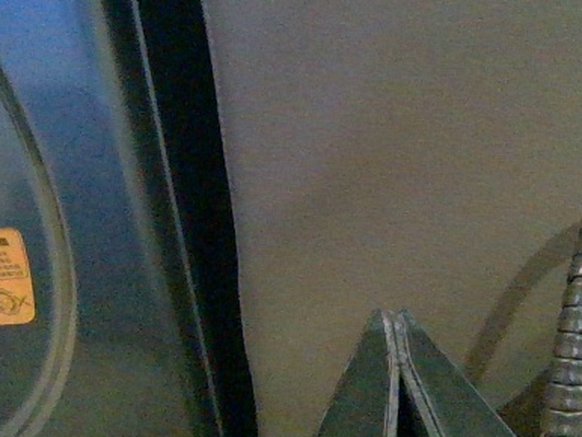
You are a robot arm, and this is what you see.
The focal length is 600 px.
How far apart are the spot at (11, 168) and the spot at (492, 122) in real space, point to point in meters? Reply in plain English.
roughly 0.213 metres
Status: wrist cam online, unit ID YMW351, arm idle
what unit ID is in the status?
YMW351
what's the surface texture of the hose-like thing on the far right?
It's ribbed, with rings running along its length.
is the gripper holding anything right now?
Nothing visible in it
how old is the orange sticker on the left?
Can't tell the sticker's age from a photo.
